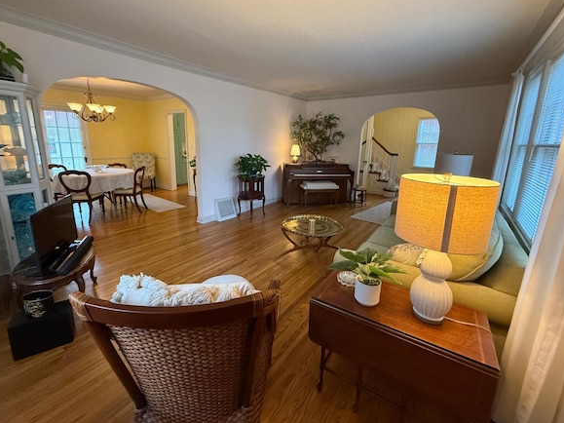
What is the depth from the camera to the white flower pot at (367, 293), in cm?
132.7
